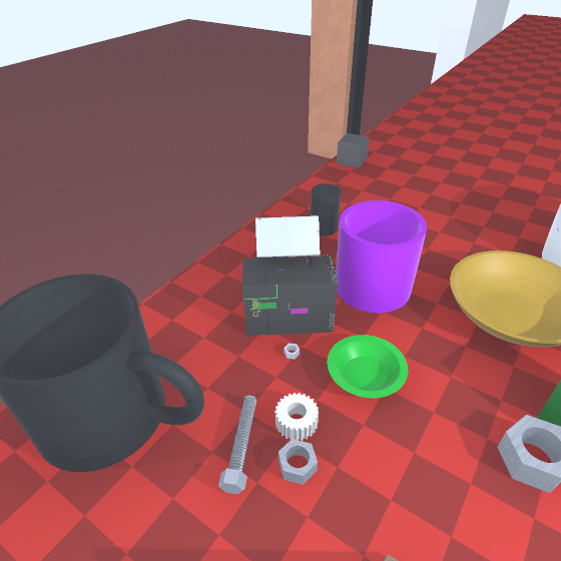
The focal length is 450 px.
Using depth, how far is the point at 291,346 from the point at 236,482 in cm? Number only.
10.5
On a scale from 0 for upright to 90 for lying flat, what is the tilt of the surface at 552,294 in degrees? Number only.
48
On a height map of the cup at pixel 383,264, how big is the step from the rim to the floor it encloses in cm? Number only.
5.5
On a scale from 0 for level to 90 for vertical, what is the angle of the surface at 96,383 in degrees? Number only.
90
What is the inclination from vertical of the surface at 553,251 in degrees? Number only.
3
